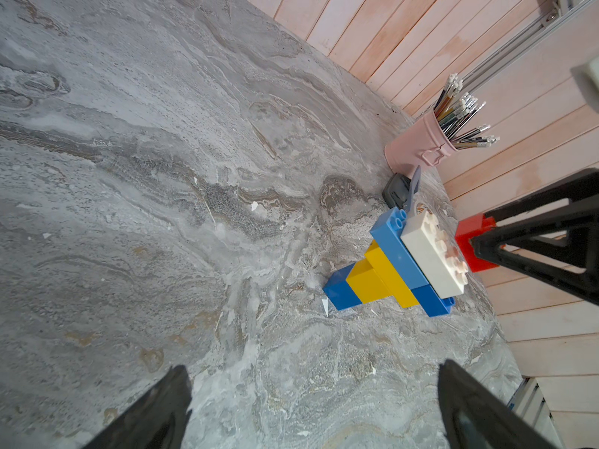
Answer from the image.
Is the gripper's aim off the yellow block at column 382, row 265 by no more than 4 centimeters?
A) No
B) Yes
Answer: A
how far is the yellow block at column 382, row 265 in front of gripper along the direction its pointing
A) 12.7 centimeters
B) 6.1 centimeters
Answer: A
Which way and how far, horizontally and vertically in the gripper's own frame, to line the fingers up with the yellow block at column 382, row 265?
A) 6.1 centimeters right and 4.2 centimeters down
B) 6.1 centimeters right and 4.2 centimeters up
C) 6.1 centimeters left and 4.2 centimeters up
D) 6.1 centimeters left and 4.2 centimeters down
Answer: A
